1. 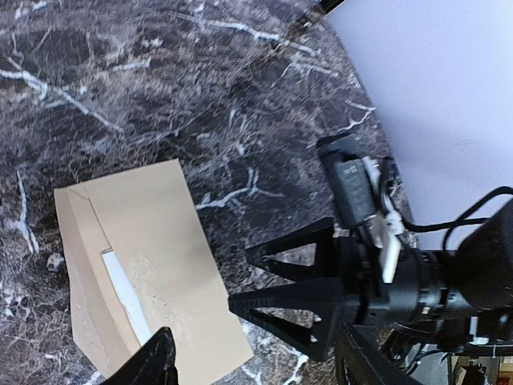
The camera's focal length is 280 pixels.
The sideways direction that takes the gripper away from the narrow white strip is right.
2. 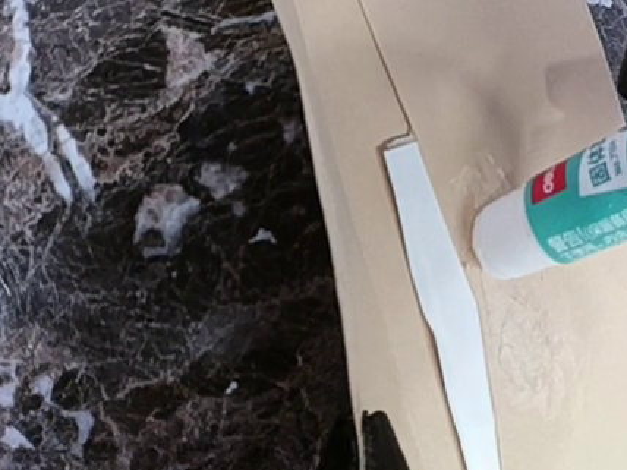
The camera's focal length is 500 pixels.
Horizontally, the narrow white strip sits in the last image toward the right.
